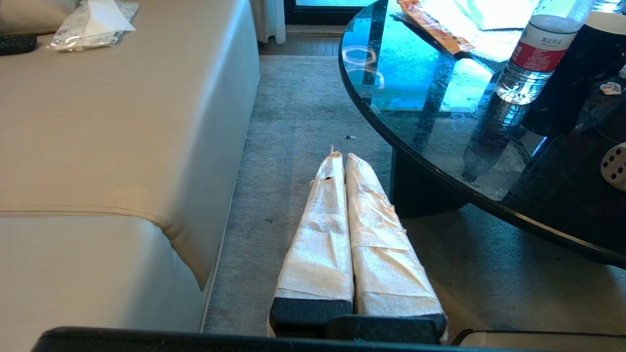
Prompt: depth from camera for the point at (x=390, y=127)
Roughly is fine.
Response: about 49 cm

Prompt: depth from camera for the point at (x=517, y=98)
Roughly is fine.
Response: about 51 cm

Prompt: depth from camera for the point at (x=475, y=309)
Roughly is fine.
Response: about 73 cm

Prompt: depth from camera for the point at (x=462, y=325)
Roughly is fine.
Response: about 70 cm

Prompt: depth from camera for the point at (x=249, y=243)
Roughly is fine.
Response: about 85 cm

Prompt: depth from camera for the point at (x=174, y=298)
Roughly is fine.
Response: about 44 cm

